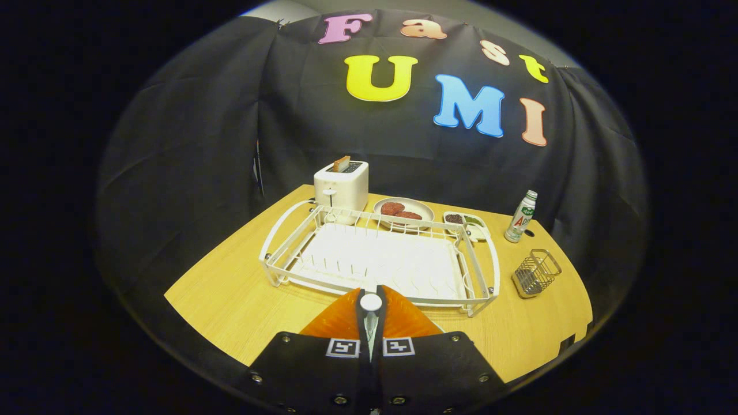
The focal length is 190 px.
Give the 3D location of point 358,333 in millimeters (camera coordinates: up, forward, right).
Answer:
(-71, 80, -8)

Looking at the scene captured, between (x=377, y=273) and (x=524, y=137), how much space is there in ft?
3.231

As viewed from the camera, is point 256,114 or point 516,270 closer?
point 516,270

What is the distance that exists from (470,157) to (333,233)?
2.276 feet

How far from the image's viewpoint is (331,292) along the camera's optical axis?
30.5cm

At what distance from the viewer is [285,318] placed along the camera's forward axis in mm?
239

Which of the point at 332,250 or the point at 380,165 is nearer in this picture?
the point at 332,250

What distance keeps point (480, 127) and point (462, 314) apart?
832 mm

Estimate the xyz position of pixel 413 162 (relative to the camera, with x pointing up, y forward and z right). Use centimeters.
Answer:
(25.9, 77.5, 17.0)

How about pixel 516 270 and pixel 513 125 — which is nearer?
pixel 516 270

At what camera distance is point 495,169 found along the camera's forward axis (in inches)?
29.33

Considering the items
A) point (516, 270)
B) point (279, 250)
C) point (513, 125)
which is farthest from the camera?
point (513, 125)

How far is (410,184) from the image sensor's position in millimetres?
823

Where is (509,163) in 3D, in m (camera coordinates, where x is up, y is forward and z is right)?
(0.287, 0.720, 0.661)

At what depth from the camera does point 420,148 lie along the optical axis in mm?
743

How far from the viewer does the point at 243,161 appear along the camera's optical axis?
72.4cm

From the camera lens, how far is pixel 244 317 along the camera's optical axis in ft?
0.707

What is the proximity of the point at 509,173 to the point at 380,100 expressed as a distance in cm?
72.6

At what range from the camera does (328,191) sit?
1.524 feet

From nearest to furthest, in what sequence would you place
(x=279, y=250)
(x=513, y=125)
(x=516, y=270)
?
1. (x=279, y=250)
2. (x=516, y=270)
3. (x=513, y=125)

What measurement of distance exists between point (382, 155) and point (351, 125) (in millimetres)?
202

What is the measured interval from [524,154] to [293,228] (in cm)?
107.7

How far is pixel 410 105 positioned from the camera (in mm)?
658
